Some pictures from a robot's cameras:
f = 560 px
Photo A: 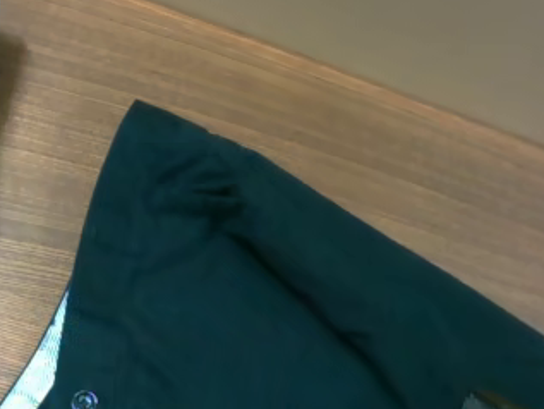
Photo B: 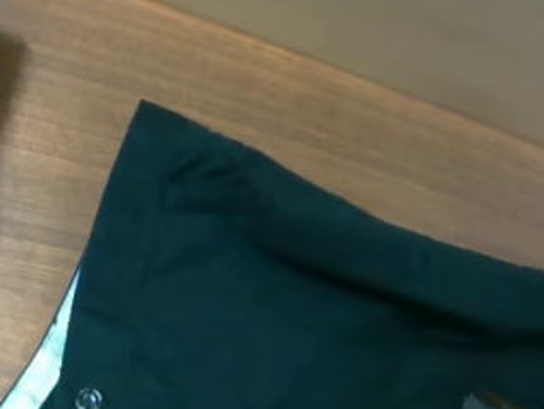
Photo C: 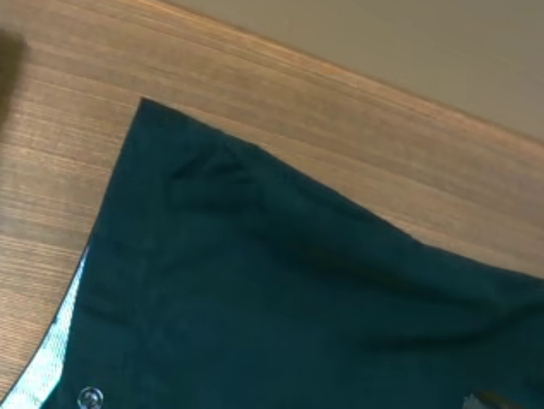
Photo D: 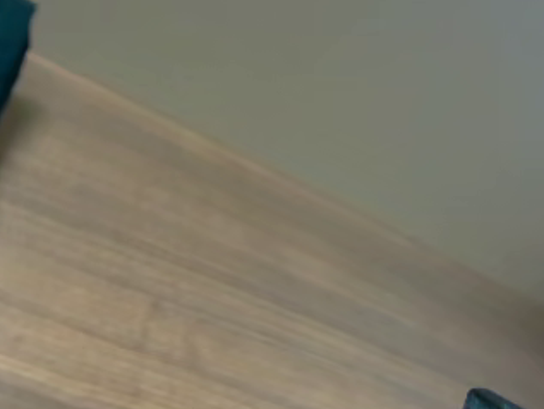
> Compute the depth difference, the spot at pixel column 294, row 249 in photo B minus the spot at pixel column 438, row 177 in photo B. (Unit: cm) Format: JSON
{"estimate_cm": -11.9}
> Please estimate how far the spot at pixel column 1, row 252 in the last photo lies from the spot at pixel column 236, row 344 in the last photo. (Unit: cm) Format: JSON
{"estimate_cm": 17.6}
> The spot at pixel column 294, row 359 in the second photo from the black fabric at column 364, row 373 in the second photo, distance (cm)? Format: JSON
{"estimate_cm": 5.6}
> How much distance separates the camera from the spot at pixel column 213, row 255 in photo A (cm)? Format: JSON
{"estimate_cm": 41.0}
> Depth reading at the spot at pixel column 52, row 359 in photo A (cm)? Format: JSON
{"estimate_cm": 33.5}
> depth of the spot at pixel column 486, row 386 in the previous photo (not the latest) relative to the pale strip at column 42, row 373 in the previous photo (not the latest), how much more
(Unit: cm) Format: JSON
{"estimate_cm": 12.8}
